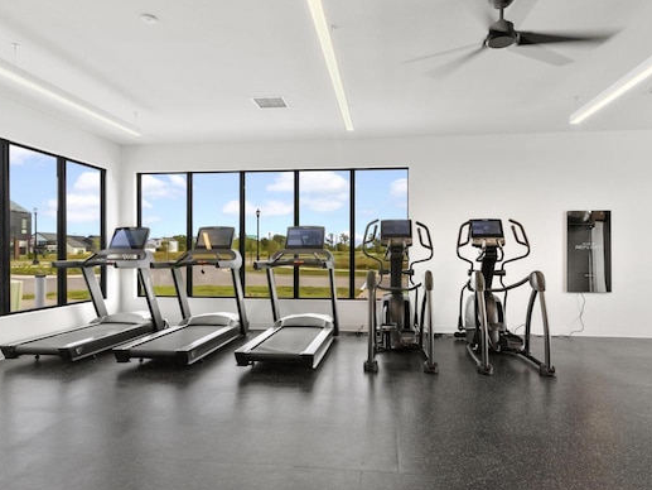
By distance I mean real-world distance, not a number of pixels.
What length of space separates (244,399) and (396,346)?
2456 mm

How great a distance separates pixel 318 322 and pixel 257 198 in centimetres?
268

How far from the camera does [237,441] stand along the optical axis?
9.77ft

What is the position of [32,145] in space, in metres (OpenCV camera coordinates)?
(-4.07, -1.37, 5.87)

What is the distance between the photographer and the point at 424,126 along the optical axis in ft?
21.7

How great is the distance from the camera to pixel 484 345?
470cm

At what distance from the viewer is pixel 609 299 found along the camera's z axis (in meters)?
6.72

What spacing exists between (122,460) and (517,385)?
3596 mm

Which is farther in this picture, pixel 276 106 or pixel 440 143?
pixel 440 143

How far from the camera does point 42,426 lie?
3.23 m

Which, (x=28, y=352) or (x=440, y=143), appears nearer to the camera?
(x=28, y=352)

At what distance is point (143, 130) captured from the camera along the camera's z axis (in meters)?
6.87

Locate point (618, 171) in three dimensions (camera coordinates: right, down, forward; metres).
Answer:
(4.65, -1.17, 6.77)

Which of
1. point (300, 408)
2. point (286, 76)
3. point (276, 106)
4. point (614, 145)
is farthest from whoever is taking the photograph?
point (614, 145)

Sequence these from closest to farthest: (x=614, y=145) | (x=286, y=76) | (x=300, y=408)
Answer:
1. (x=300, y=408)
2. (x=286, y=76)
3. (x=614, y=145)

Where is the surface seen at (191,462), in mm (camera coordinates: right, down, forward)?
(-860, 1387, 2670)

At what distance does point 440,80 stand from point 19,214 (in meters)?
5.86

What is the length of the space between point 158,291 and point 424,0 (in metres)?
7.65

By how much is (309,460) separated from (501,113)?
5.22 meters

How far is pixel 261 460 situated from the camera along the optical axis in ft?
8.86

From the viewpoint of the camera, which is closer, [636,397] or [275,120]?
[636,397]

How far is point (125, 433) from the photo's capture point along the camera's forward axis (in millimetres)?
3097

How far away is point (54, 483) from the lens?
95.3 inches
